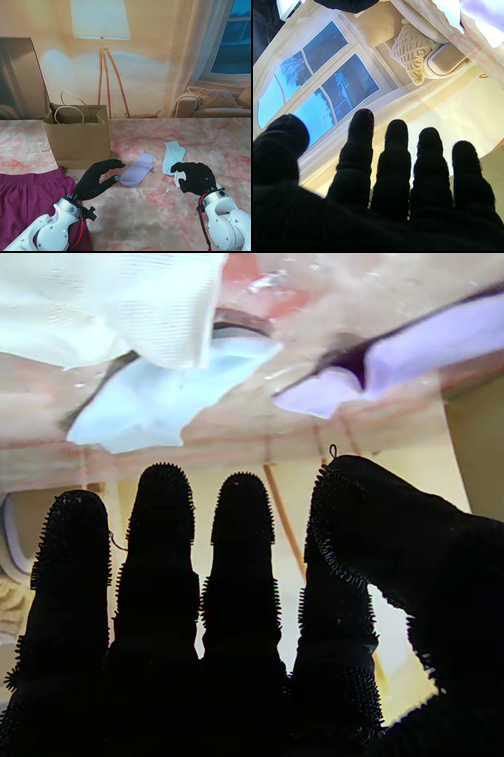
Compare the surface at (x=176, y=336) with the surface at (x=28, y=564): which one is closer to the camera?
=> The surface at (x=176, y=336) is the nearer one.
For this image, determine the depth of the surface at (x=55, y=281). Report lengths in millimetres.
=> About 126 millimeters from the camera.
Camera-wise, the surface at (x=33, y=375) or the white sock seen at (x=72, y=303), which is closer?
=> It's the white sock seen at (x=72, y=303).
Depth to the surface at (x=261, y=360), please. Report lengths in millimetres.
=> Around 210 millimeters.
I'd like the distance from the camera to the surface at (x=3, y=615). Report lengths in millimetres.
=> Its depth is about 450 millimeters.
